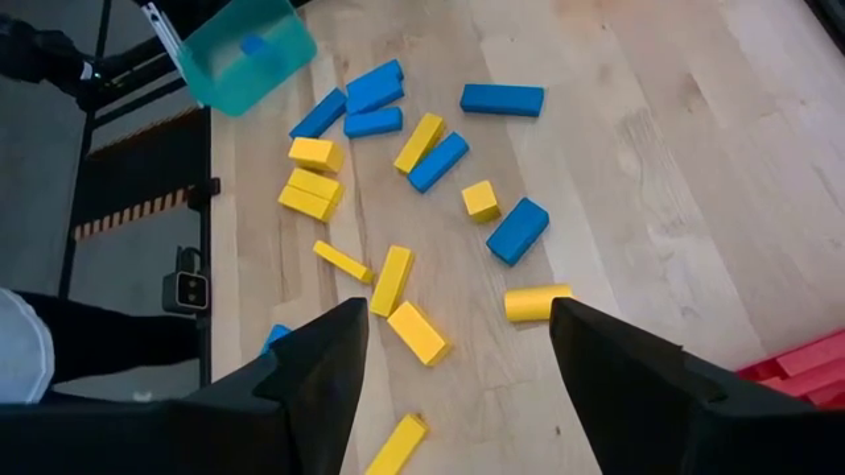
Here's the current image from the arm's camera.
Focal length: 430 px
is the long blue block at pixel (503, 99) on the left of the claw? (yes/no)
no
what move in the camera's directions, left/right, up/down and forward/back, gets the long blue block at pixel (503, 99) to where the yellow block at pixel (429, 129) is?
left: 82 millimetres, down: 29 millimetres, forward: 20 millimetres
